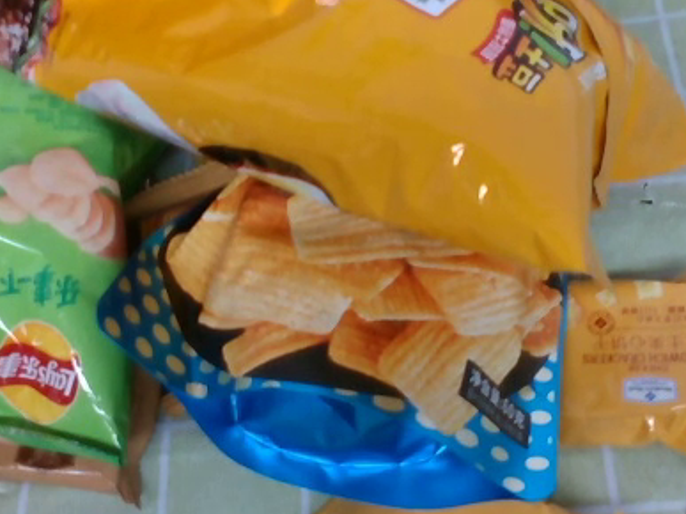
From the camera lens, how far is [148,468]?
0.354 metres

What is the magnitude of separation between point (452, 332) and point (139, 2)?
0.127m

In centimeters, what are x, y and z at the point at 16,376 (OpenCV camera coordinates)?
(-9.9, 3.6, 32.7)

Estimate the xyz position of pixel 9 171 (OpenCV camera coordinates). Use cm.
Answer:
(-10.4, -2.7, 33.6)

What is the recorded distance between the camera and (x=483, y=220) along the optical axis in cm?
23.8

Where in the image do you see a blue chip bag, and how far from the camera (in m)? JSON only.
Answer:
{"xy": [353, 364], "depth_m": 0.279}

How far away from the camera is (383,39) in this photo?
25.6cm

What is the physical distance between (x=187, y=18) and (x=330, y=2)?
47mm

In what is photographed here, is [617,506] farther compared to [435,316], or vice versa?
[617,506]

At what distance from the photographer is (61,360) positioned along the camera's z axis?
0.322 metres

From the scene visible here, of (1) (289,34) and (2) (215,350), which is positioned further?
(2) (215,350)

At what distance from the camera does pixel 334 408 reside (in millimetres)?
291

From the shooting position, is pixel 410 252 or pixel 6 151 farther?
pixel 6 151

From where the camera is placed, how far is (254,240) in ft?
1.017

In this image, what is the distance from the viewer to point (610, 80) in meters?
0.284

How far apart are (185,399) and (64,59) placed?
106 mm

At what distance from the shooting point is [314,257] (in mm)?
303

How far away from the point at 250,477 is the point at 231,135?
121 mm
